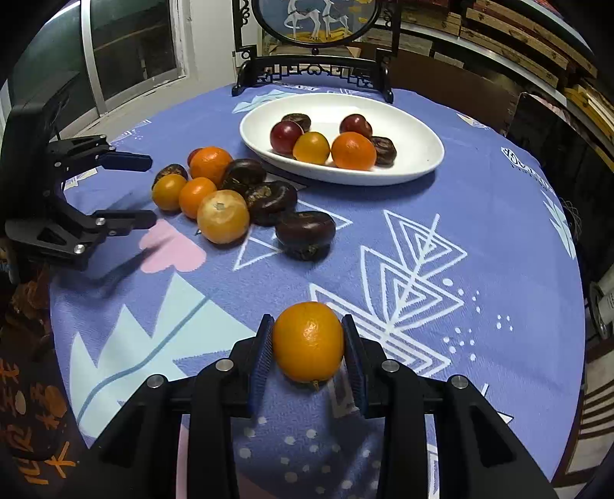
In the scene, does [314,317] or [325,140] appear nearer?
[314,317]

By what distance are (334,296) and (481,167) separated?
32.0 centimetres

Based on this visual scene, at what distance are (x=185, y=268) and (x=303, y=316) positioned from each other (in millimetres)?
111

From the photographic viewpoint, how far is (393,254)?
176mm

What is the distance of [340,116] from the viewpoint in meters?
0.323

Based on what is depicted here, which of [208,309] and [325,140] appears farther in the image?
[325,140]

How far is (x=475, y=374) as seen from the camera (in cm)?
11.6

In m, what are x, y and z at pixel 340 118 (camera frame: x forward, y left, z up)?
(0.321, -0.050, 0.224)

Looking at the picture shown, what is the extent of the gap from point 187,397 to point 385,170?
0.852 ft

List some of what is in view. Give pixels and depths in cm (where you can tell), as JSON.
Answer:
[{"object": "black stand", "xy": [315, 23]}, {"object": "lone orange fruit", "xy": [307, 345], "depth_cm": 9.9}, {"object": "white plate", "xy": [415, 141], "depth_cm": 27.2}]

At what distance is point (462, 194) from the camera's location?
0.743 ft

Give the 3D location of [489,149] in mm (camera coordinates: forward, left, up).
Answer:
(318, -348, 215)

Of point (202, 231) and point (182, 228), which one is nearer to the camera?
point (202, 231)

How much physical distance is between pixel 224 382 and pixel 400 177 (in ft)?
0.655

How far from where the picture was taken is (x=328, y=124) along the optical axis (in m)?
0.308

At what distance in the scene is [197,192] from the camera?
0.178m

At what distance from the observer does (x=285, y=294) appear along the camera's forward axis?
0.509 feet

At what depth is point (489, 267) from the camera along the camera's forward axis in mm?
168
